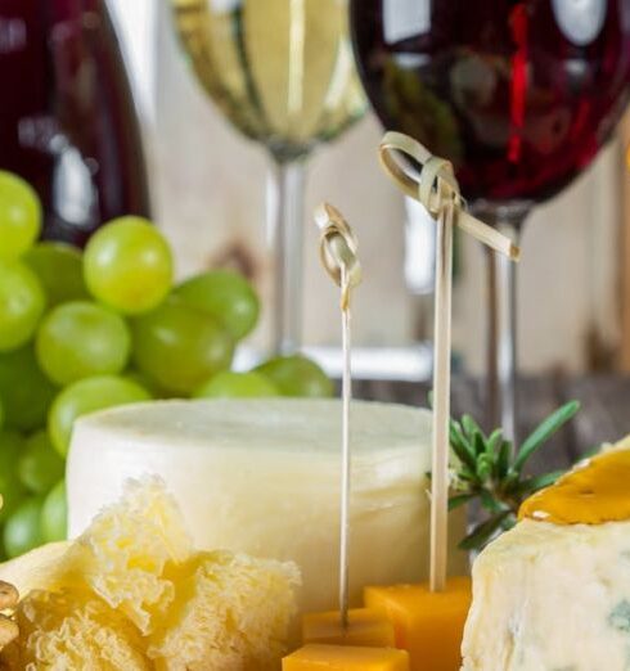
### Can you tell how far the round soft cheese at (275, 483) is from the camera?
Maybe 517 mm.

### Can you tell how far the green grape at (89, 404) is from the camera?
Maybe 616 mm.

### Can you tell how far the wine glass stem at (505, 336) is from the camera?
Maybe 690 mm.

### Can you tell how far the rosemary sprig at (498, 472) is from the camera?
Maybe 530 mm.

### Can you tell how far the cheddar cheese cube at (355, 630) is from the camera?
Maybe 471 mm.

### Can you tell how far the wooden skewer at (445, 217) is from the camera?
Maybe 491 mm.

